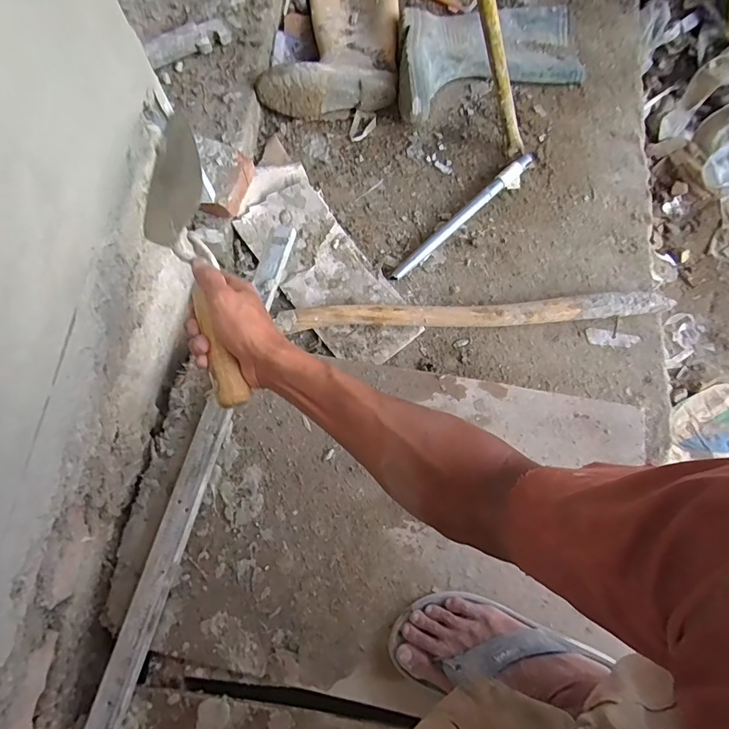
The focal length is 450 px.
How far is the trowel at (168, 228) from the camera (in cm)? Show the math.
Edge pixels: (170, 116), (232, 408)
Actual size ≈ 30.5 cm
Size in pixels = √((232 - 170)² + (408 - 116)²) = 299 px
Distance = focal length · actual size / size in pixels = 450 · 30.5 / 299 = 45.9 cm
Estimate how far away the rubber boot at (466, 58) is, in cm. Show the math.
Edge pixels: (398, 72), (584, 68)
Actual size ≈ 35.6 cm
Size in pixels = √((584 - 398)² + (72 - 68)²) = 186 px
Distance = focal length · actual size / size in pixels = 450 · 35.6 / 186 = 86.1 cm
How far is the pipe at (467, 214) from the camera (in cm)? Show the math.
Edge pixels: (395, 280), (532, 155)
Actual size ≈ 32.8 cm
Size in pixels = √((532 - 395)² + (280 - 155)²) = 185 px
Distance = focal length · actual size / size in pixels = 450 · 32.8 / 185 = 79.8 cm
